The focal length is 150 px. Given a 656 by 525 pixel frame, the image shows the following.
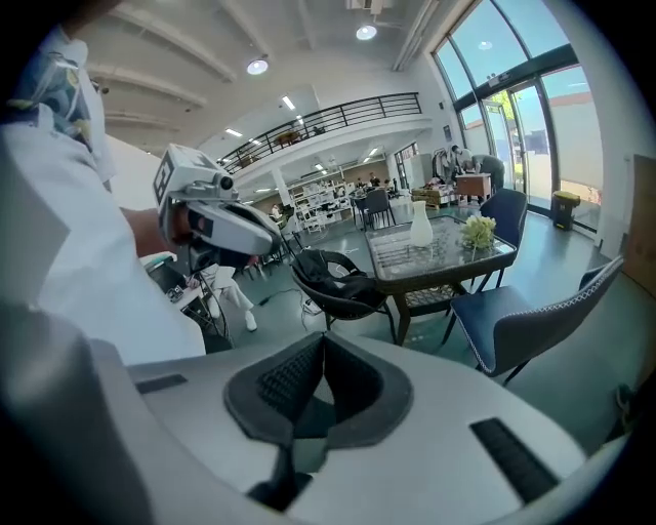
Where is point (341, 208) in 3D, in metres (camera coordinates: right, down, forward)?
(0.465, -1.623, 4.954)

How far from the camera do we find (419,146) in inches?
171.06

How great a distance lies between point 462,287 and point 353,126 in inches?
206.57

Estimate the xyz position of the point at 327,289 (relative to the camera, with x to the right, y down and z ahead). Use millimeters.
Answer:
(-2, 164, 781)

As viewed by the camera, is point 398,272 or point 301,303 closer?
point 398,272

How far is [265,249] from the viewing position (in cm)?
14.5

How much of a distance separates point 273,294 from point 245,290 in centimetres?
72.5

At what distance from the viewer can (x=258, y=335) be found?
4.661 feet

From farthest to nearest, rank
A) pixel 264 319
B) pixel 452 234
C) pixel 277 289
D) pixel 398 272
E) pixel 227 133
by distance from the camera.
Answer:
pixel 227 133, pixel 277 289, pixel 264 319, pixel 452 234, pixel 398 272

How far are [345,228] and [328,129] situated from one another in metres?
3.43

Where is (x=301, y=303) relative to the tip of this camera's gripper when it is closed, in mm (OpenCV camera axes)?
(-294, 474, 1635)

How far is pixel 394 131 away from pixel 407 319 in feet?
18.15

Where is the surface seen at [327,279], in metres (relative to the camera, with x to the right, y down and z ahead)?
(-0.002, 0.116, 0.816)

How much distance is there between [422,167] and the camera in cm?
443.5

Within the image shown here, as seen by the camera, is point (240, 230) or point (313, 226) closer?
point (240, 230)

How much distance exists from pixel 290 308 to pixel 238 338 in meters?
0.68

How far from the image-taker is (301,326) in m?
1.41

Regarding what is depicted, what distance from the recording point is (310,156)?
4663 millimetres

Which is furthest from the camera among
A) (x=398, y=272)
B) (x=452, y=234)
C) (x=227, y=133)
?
(x=227, y=133)

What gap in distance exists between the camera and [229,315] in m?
1.89

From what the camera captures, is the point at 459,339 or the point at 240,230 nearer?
the point at 240,230

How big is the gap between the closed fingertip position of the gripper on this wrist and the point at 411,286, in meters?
0.52

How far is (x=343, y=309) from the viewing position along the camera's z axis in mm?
707

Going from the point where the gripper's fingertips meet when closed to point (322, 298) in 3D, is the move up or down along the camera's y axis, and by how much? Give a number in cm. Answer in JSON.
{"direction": "down", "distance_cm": 13.7}

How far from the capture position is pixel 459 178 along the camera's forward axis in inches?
91.33

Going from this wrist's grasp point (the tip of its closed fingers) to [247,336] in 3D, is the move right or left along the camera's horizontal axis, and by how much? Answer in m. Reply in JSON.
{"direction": "left", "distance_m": 0.851}

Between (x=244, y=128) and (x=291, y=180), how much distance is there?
259.6 centimetres
